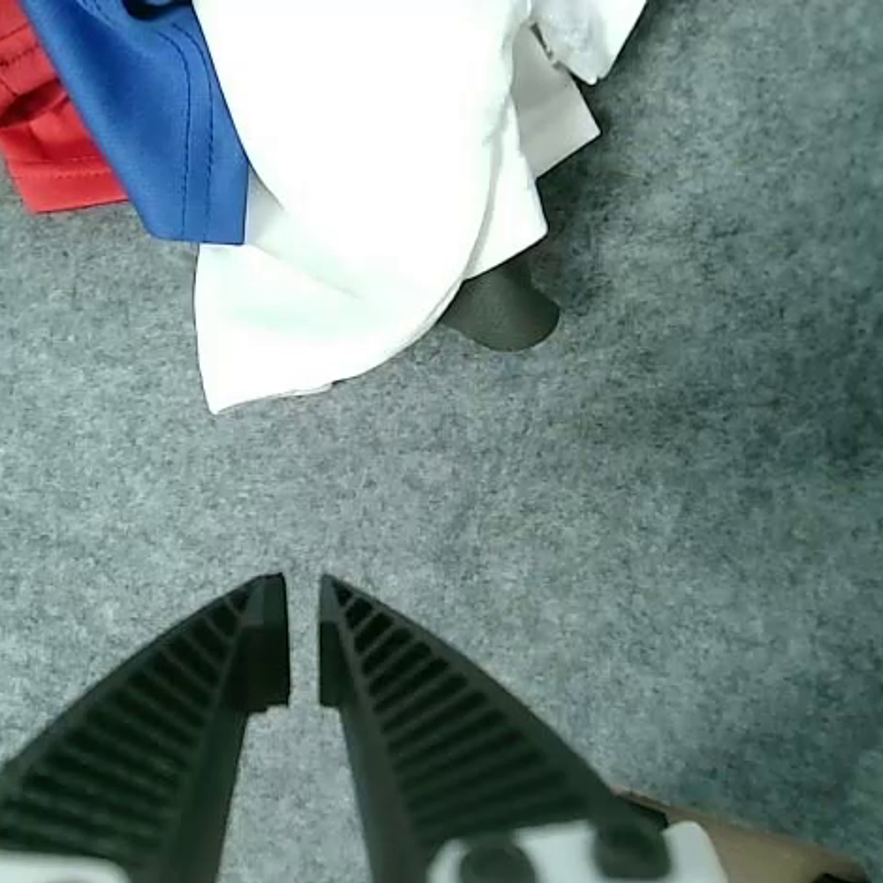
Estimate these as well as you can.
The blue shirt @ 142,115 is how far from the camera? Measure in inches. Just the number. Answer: 8.3
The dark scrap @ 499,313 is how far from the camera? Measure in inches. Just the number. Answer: 7.4
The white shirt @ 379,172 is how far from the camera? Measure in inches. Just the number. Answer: 7.0
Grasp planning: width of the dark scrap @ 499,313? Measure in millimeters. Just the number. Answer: 21
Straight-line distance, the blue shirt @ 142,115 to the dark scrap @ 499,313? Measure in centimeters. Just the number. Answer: 10.1
